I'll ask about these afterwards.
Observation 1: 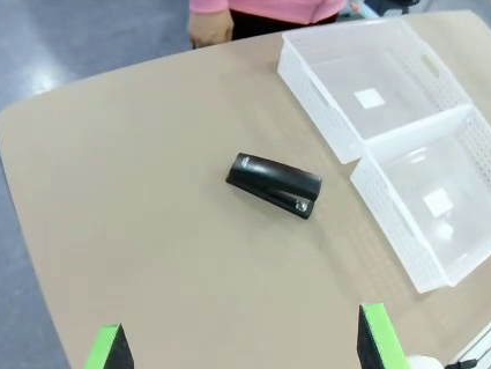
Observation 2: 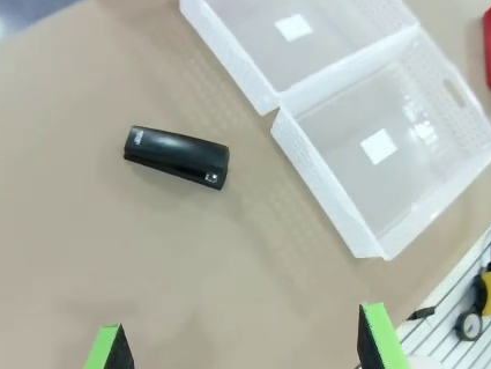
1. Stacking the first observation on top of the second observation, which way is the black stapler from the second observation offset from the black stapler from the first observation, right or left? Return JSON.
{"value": "left"}
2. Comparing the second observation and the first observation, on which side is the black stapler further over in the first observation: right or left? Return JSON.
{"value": "right"}
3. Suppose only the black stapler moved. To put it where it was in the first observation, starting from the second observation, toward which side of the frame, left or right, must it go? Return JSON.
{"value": "right"}
